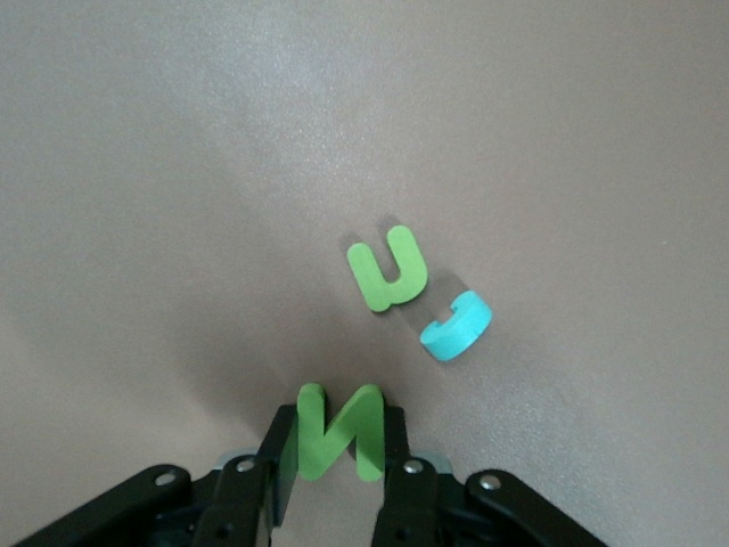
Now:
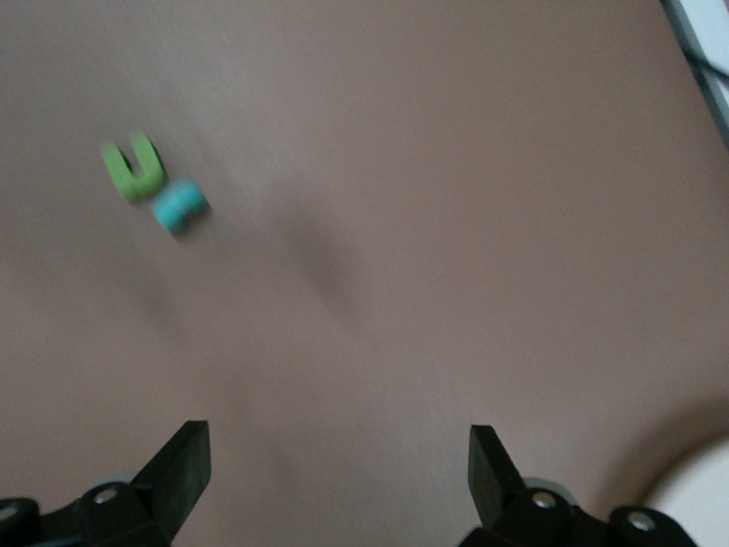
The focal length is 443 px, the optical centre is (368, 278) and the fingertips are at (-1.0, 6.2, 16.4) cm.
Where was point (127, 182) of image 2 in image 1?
[380, 291]
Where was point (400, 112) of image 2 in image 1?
out of view
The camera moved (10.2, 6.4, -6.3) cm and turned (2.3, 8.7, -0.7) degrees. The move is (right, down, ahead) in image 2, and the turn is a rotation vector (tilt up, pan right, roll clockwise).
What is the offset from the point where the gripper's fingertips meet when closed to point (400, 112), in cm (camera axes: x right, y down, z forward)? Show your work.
Match in image 1: out of view, so can't triangulate
Estimated depth ≈ 23.7 cm
Right of the camera = (x - centre x) * depth / focal length = (400 - 368) * 23.7 / 443 = 1.7 cm
Down from the camera = (y - centre y) * depth / focal length = (112 - 278) * 23.7 / 443 = -8.9 cm
From the fingertips = (right, down, depth) - fingertips = (1.7, -8.9, 23.7) - (-1.0, 6.2, 16.4) = (2.7, -15.1, 7.3) cm
If I closed now, would that point be between the fingertips? no
